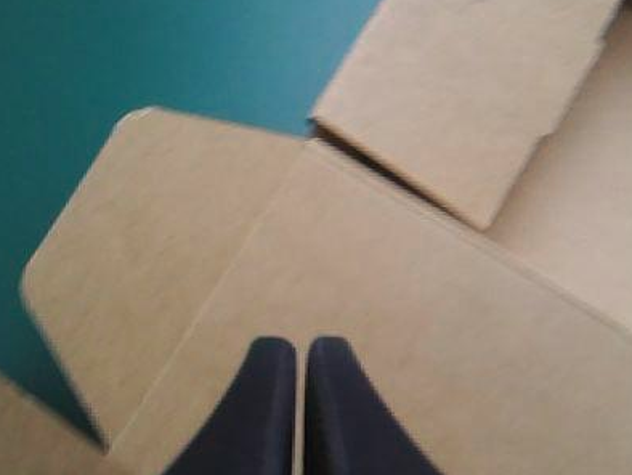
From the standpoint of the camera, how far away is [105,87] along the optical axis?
0.510m

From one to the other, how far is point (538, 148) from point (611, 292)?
0.295ft

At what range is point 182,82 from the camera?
1.652 feet

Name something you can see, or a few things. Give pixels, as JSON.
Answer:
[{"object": "raised side wall", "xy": [483, 64]}]

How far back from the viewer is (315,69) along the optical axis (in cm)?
49.3

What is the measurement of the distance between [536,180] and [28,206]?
1.003 feet

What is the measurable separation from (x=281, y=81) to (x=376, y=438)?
422 mm

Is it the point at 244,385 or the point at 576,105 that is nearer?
the point at 244,385

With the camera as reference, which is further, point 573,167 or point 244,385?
point 573,167

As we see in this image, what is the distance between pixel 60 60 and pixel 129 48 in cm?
4.8

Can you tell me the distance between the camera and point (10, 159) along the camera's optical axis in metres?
0.501

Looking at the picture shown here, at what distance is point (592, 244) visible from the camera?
435mm

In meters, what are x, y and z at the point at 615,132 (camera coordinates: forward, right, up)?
(0.455, 0.169, 0.060)

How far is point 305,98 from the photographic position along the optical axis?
0.487 meters

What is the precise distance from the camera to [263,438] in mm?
90

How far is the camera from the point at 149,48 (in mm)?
515

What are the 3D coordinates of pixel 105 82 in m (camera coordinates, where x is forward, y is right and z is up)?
(0.511, -0.138, 0.102)
